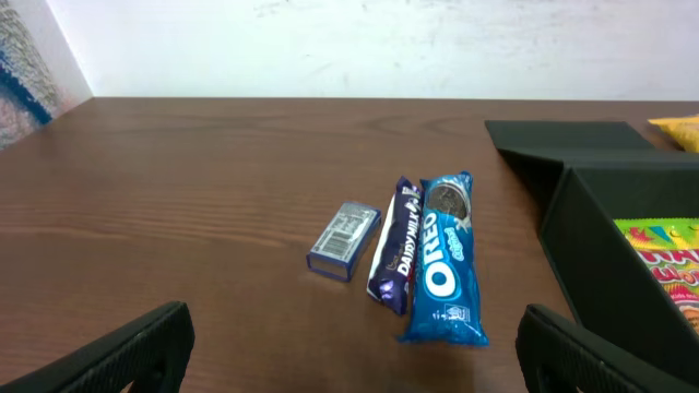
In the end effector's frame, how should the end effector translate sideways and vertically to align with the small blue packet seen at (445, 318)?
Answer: Move the gripper 6.2cm to the right and 10.1cm down.
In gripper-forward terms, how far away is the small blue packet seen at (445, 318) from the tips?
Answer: Around 10.4cm to go.
